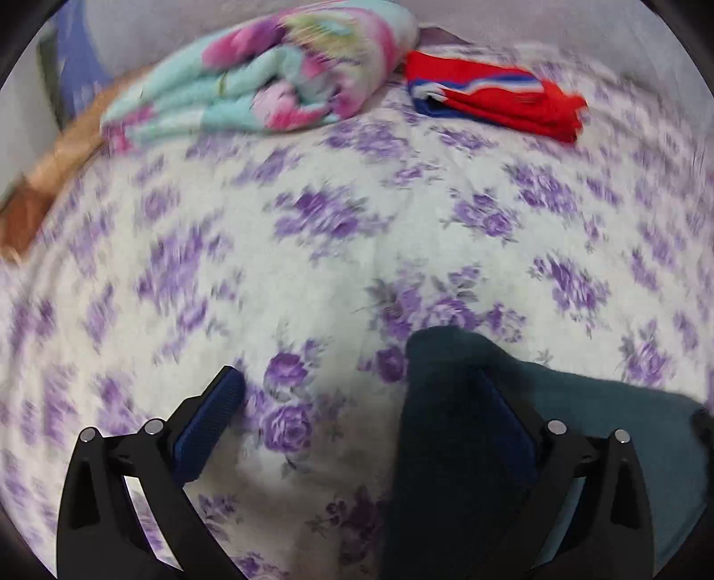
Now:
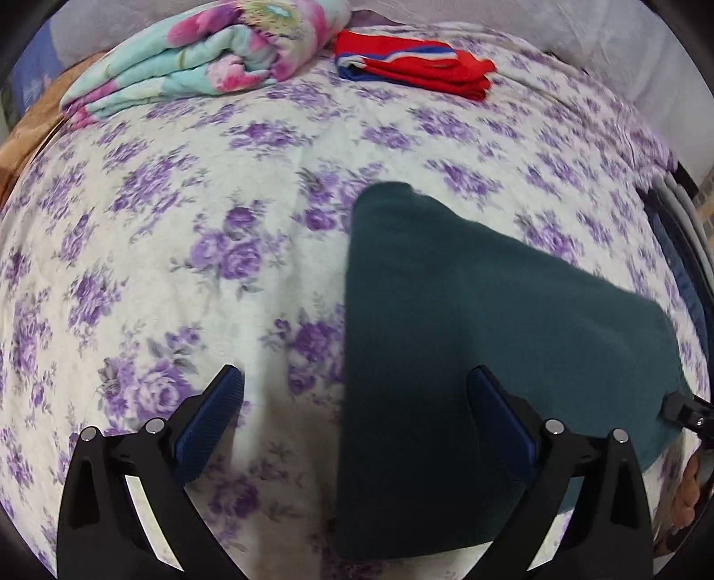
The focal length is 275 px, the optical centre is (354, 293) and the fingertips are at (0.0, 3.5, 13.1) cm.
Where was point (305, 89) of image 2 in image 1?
[375, 132]
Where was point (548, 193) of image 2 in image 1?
[650, 291]
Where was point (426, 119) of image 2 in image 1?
[525, 183]
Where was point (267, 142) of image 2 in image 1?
[326, 230]
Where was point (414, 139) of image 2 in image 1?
[515, 218]
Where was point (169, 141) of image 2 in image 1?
[205, 199]
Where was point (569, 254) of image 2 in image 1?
[660, 381]
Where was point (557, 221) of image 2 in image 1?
[657, 334]
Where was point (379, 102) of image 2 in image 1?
[467, 153]
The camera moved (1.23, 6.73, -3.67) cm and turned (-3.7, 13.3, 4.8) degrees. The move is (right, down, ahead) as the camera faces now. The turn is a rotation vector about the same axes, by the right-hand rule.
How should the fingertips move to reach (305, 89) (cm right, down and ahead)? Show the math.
In image 1: (375, 132)
Lens distortion: too large to triangulate
Depth by eye ≈ 22.3 cm
Right of the camera ≈ -5.2 cm
Down from the camera ≈ -21.2 cm
From the fingertips = (right, down, depth) − fingertips = (-5.2, -21.2, 22.3) − (0.0, 3.5, 13.1) = (-5.2, -24.7, 9.2) cm
Between the fingers? no
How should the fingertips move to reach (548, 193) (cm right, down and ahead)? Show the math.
In image 1: (650, 291)
Lens distortion: too large to triangulate
Depth by eye ≈ 20.4 cm
Right of the camera ≈ 18.7 cm
Down from the camera ≈ -9.7 cm
From the fingertips = (right, down, depth) − fingertips = (18.7, -9.7, 20.4) − (0.0, 3.5, 13.1) = (18.7, -13.2, 7.3) cm
Between the fingers? no
